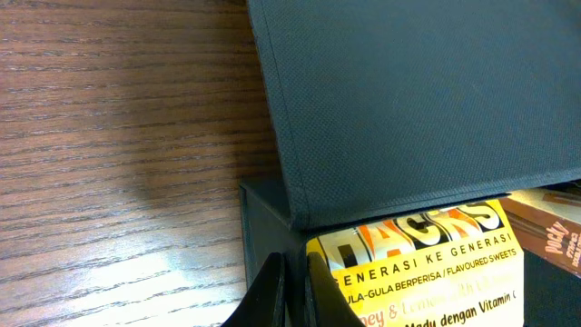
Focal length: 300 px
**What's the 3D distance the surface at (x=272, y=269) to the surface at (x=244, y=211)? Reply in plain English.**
Measured in 3D, the distance from the surface at (x=272, y=269) to the surface at (x=244, y=211) is 2.7 in.

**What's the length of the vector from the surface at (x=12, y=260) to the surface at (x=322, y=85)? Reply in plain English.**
Going straight from the surface at (x=12, y=260) to the surface at (x=322, y=85) covers 5.6 in.

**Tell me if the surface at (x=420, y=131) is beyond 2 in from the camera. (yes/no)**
Yes

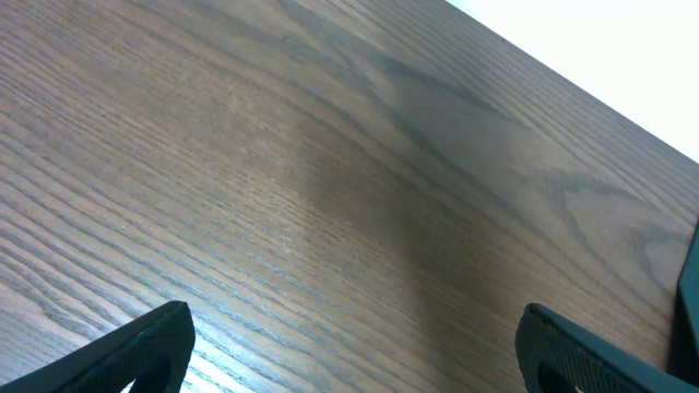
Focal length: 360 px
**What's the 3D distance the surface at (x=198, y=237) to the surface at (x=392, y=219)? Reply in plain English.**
Measured in 3D, the distance from the surface at (x=198, y=237) to the surface at (x=392, y=219) is 5.2 in.

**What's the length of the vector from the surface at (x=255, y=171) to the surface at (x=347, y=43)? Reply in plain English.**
Going straight from the surface at (x=255, y=171) to the surface at (x=347, y=43) covers 4.9 in.

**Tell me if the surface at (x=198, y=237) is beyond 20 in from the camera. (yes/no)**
No

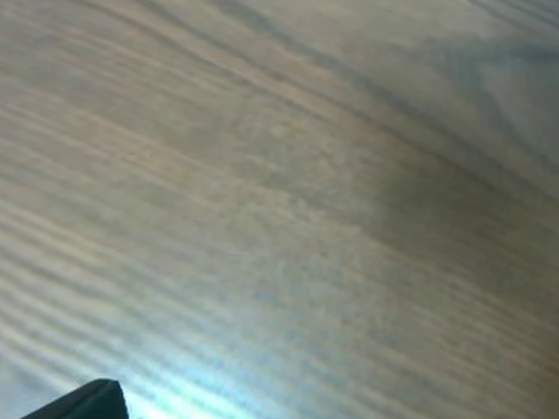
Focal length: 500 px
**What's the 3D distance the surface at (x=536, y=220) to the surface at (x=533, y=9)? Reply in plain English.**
Measured in 3D, the distance from the surface at (x=536, y=220) to the surface at (x=533, y=9) is 4.9 in.

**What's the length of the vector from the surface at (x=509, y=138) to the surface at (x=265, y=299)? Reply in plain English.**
Going straight from the surface at (x=509, y=138) to the surface at (x=265, y=299) covers 6.2 in.

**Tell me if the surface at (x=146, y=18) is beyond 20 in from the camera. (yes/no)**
No

